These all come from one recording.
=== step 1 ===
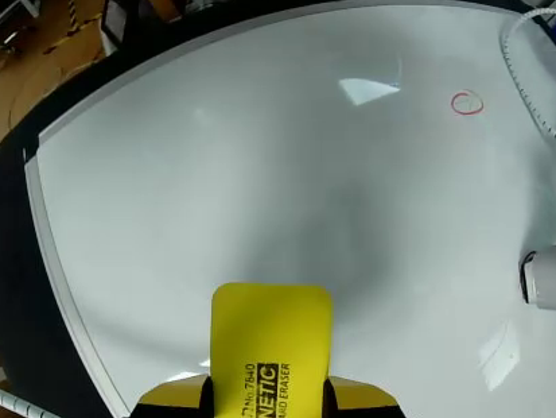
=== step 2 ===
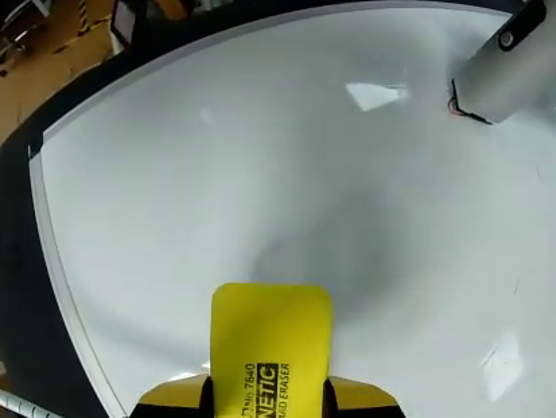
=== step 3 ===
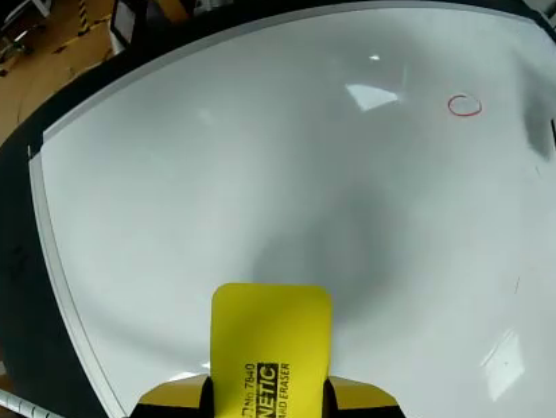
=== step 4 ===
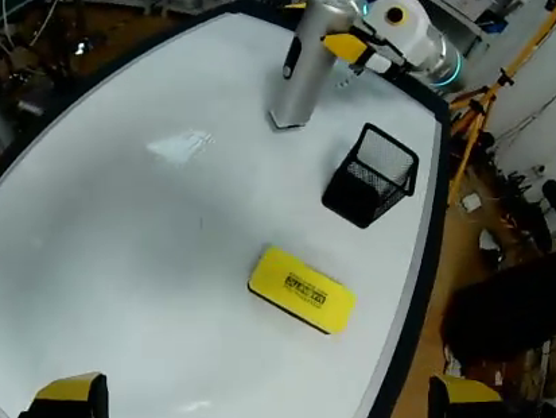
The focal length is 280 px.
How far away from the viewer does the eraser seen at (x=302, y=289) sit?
Approximately 28 centimeters
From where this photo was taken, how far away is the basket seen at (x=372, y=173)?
Approximately 28 centimeters
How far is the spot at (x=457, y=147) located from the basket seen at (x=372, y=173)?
Approximately 200 centimeters
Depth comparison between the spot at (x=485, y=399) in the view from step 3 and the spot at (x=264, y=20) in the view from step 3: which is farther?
The spot at (x=264, y=20) in the view from step 3
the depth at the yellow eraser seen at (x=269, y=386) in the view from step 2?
Approximately 9 centimeters
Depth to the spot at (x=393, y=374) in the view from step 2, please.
Approximately 16 centimeters
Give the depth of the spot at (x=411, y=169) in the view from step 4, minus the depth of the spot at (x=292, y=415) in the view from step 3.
22 centimeters
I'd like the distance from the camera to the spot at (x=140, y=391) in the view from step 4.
Approximately 21 centimeters
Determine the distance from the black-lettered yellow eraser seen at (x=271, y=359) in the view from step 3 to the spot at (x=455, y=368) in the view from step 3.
Approximately 16 centimeters
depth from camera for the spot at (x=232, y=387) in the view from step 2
Approximately 9 centimeters
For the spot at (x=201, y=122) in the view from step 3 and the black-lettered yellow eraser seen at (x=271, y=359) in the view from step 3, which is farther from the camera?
The spot at (x=201, y=122) in the view from step 3
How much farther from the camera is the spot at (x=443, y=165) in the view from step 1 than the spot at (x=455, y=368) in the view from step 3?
4 centimeters
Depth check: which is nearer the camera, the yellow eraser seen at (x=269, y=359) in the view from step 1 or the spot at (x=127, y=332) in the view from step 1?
The yellow eraser seen at (x=269, y=359) in the view from step 1
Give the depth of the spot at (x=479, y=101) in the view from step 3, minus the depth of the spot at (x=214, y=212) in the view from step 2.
3 centimeters
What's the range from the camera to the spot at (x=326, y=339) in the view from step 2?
Approximately 10 centimeters
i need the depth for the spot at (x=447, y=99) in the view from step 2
Approximately 21 centimeters
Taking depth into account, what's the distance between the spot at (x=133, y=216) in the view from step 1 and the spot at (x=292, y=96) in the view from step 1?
Approximately 14 centimeters
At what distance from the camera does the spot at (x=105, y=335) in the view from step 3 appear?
Approximately 16 centimeters
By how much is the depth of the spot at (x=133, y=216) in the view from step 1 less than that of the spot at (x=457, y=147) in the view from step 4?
161 centimeters
